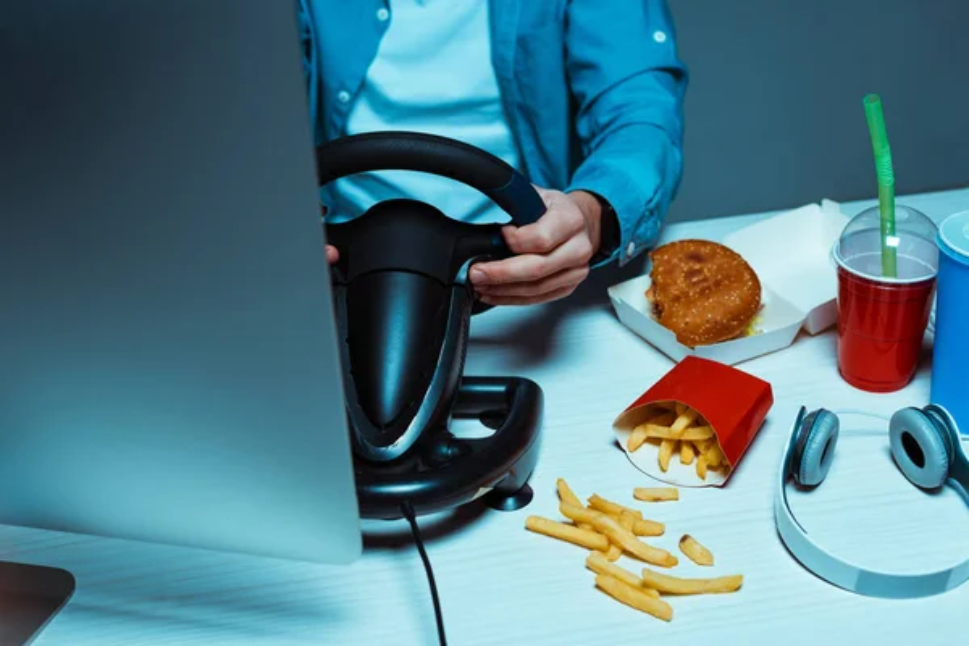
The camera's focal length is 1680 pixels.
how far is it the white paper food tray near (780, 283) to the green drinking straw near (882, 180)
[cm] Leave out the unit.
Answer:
23.9
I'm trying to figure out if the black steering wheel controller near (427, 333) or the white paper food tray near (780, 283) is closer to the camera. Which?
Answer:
black steering wheel controller
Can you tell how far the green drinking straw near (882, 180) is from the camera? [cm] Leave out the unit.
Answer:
139.9
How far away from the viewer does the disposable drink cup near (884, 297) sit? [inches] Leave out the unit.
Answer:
55.5
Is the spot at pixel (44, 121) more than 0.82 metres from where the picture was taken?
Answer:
yes
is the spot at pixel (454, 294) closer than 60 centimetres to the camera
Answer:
no
